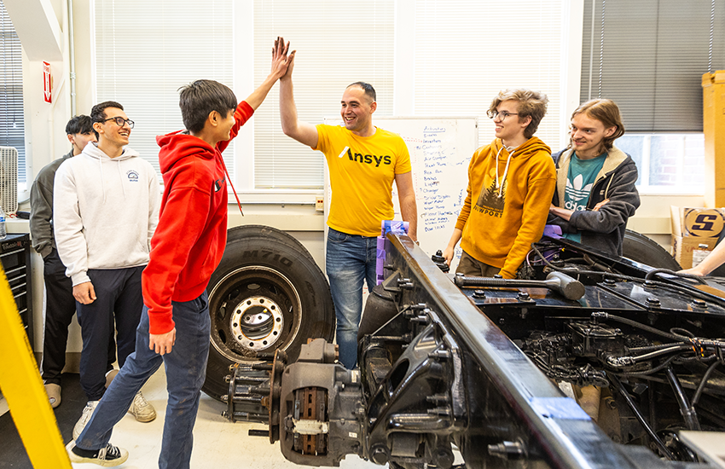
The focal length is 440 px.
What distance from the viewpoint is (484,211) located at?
2102 mm

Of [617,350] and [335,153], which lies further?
[335,153]

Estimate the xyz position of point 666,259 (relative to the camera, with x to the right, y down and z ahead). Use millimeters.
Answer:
(2156, 178, 3100)

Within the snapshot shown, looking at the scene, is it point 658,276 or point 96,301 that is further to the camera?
point 96,301

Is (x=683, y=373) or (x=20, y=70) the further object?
(x=20, y=70)

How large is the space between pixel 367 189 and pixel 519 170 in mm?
839

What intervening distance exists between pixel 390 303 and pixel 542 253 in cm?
76

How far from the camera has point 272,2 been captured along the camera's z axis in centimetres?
339

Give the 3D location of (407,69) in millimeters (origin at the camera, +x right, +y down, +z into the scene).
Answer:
(352, -1299, 3439)

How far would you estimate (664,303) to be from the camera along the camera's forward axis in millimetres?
1237

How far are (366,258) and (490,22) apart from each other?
227cm

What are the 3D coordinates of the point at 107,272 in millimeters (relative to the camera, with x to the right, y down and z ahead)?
(-1329, 198, 2281)

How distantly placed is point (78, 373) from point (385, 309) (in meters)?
2.60

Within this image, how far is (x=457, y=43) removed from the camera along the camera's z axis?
136 inches

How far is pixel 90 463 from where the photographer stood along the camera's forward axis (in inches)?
80.7

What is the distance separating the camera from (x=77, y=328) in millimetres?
3129

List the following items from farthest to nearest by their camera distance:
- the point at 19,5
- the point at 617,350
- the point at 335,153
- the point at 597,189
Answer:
the point at 19,5 → the point at 335,153 → the point at 597,189 → the point at 617,350

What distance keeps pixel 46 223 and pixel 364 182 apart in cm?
194

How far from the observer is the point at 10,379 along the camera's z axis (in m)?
0.84

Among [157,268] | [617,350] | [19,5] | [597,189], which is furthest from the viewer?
[19,5]

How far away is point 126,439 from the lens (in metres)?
2.26

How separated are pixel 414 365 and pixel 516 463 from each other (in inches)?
13.9

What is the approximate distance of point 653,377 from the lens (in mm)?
1229
